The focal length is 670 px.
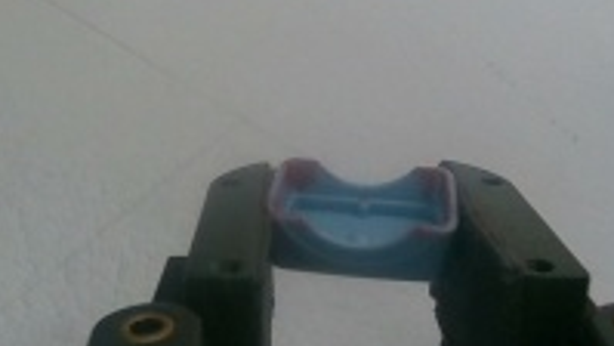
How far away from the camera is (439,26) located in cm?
25.0

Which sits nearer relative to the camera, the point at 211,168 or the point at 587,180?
the point at 211,168

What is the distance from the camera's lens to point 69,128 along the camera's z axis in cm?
18.1

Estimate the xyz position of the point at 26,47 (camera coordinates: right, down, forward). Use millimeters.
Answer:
(-85, -38, 201)

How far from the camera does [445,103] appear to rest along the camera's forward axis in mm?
220

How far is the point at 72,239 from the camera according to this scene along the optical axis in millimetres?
157

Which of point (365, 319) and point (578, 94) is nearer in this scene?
point (365, 319)

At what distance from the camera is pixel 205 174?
7.03 inches

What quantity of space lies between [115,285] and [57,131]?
53 millimetres

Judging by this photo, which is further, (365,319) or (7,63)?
(7,63)

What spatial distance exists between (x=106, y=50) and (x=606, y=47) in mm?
186

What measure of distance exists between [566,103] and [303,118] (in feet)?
0.313

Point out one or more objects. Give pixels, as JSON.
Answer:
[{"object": "shallow blue cap", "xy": [365, 223]}]

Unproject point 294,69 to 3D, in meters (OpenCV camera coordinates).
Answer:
(-0.004, -0.033, 0.217)

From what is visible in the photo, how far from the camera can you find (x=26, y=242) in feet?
0.505

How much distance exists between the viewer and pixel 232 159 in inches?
7.26

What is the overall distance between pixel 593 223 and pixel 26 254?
15.2cm

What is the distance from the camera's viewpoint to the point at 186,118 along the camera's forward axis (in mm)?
192
